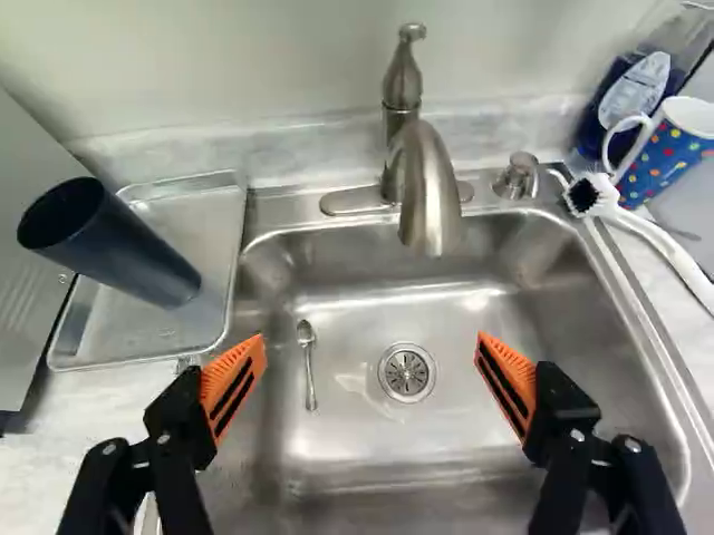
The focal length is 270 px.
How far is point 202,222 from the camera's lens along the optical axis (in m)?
0.448

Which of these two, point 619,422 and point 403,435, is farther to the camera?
point 403,435

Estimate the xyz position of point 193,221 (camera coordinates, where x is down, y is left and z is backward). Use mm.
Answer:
(-96, 295, -451)

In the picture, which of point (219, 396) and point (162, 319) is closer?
point (219, 396)

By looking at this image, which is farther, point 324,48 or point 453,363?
point 453,363

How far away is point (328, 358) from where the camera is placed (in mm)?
545

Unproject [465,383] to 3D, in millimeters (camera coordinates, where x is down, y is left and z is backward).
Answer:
(205, -189, -512)

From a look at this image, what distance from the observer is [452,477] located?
16.48 inches

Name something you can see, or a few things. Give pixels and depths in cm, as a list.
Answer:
- sink (335, 493): 41.5 cm
- dark tumbler (134, 246): 27.8 cm
- round drain (406, 372): 52.9 cm
- faucet (430, 200): 19.6 cm
- shallow tray (228, 262): 40.4 cm
- polka-dot mug (666, 155): 33.3 cm

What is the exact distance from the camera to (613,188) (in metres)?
0.381

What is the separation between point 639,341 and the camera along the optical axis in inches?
12.96

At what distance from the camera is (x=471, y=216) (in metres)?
0.442

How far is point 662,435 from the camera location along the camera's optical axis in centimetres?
29.0

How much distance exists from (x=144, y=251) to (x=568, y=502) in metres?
0.387

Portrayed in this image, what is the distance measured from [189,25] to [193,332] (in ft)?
1.268

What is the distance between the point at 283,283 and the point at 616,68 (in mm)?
612

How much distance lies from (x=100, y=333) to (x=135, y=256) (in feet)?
0.578

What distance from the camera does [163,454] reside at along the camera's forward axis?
98 millimetres
